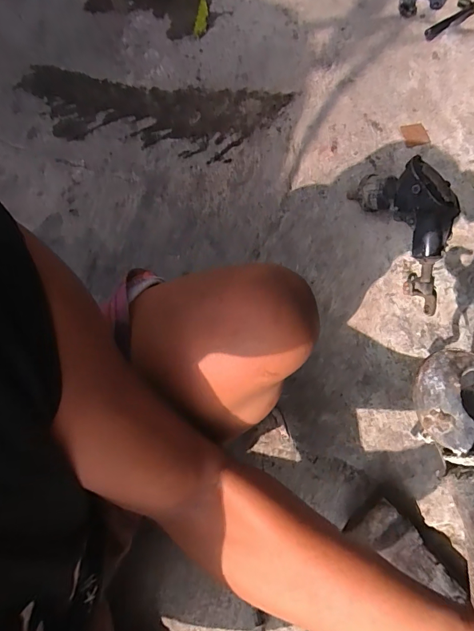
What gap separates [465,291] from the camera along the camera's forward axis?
2.129 ft

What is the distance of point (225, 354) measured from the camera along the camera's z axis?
0.306 meters

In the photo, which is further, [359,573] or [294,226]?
[294,226]

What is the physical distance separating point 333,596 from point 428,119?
0.848 meters

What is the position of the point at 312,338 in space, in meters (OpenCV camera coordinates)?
(0.064, 0.019, 0.318)

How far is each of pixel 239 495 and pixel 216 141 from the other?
739 mm

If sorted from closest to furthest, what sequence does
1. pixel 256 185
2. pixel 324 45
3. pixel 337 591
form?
pixel 337 591
pixel 256 185
pixel 324 45

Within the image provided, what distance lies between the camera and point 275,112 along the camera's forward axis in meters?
0.860

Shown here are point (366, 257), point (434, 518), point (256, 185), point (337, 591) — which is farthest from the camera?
point (256, 185)

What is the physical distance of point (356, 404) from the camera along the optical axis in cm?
61.9

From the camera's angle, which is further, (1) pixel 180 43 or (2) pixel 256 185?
(1) pixel 180 43

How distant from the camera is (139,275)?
15.27 inches

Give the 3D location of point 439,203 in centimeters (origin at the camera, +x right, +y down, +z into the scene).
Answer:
(30.9, -17.1, 55.5)

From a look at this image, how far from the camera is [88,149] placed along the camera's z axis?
2.889ft

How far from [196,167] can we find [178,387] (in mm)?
629

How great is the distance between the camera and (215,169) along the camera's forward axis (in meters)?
0.826

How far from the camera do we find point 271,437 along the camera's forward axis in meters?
0.642

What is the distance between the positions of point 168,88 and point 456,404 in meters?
0.953

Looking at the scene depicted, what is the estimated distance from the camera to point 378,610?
0.897 feet

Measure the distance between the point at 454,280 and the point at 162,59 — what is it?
2.745 ft

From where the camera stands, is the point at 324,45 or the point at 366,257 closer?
the point at 366,257

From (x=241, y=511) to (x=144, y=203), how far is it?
65.2cm

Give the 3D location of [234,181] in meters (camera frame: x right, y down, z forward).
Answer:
(0.000, -0.282, 0.808)
